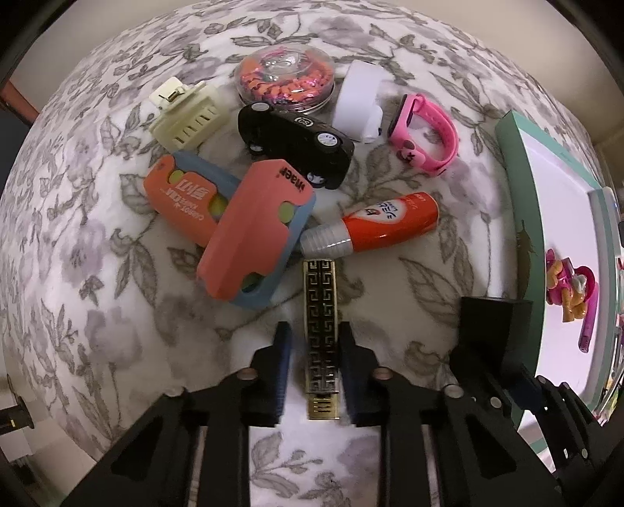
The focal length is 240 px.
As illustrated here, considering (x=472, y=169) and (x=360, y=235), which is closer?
(x=360, y=235)

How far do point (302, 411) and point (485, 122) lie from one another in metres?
0.274

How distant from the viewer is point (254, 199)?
9.9 cm

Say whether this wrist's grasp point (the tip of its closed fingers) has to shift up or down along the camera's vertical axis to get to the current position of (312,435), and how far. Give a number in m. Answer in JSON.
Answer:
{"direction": "down", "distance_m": 0.065}

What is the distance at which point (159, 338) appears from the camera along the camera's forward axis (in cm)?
12.3

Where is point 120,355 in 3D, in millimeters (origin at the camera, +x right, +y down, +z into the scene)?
(-134, 61, 121)

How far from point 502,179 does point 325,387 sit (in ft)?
0.660

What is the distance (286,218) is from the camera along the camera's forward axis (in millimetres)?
113

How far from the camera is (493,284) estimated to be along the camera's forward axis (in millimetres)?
129

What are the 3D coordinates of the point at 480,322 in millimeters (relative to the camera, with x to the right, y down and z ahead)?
(92, 30, 105)

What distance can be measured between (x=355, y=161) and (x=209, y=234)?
0.097 meters

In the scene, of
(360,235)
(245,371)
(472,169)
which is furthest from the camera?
(472,169)

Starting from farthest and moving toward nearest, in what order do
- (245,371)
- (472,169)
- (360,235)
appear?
(472,169)
(360,235)
(245,371)

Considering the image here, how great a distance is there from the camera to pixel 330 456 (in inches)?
4.55

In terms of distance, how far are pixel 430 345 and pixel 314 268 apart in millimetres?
85

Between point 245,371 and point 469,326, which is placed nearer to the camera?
point 245,371

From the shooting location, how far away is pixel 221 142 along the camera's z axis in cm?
14.0

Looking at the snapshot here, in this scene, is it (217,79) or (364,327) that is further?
(217,79)

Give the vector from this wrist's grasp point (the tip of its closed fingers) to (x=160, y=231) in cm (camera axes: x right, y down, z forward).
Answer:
(-9.7, -5.8, 0.1)

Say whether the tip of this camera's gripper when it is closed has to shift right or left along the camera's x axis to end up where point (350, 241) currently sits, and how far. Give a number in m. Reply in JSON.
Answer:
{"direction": "right", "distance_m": 0.019}

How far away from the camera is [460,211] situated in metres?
0.135

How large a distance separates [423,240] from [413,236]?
0.021 meters

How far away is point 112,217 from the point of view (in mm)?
133

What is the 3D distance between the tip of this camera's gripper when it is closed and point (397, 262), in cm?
6.2

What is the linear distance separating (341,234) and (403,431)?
0.287 feet

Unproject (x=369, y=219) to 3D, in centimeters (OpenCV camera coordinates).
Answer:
(2.8, -2.3, 11.2)

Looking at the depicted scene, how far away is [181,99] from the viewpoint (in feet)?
0.329
